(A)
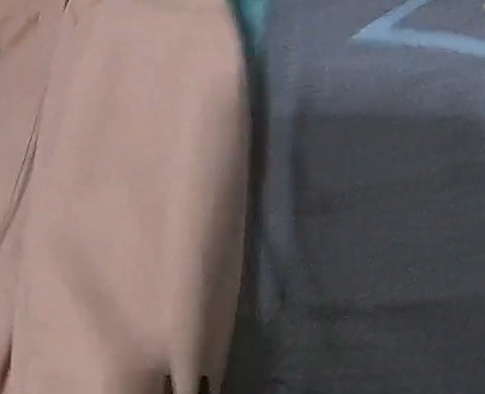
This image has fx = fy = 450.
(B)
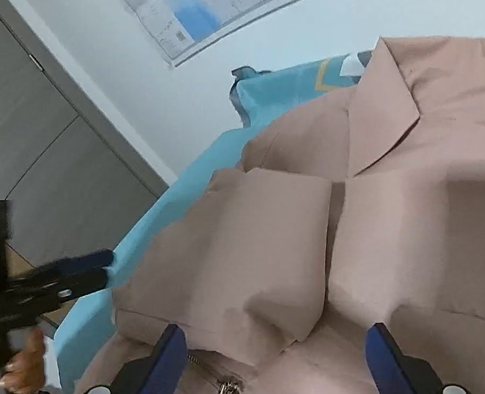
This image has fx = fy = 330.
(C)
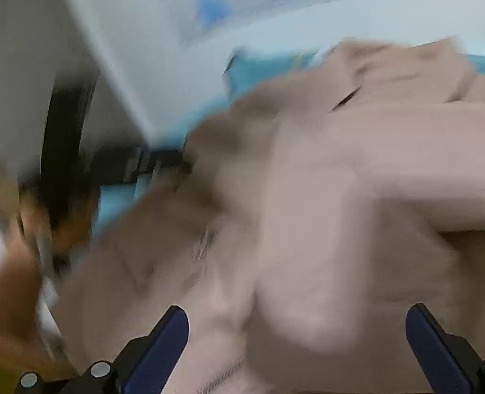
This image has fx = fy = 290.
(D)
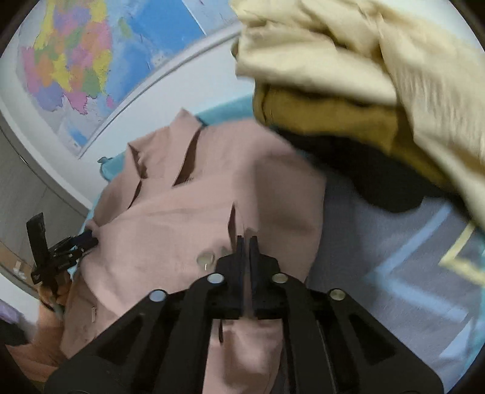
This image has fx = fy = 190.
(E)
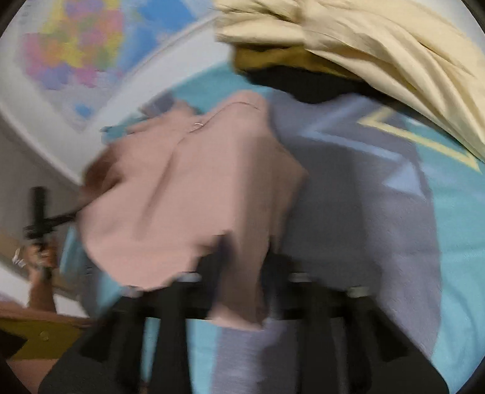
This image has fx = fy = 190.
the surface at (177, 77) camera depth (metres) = 0.37
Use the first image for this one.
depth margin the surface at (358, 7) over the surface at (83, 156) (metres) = 0.04
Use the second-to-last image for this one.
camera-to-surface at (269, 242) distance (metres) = 0.11
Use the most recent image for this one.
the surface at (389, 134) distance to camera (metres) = 0.14
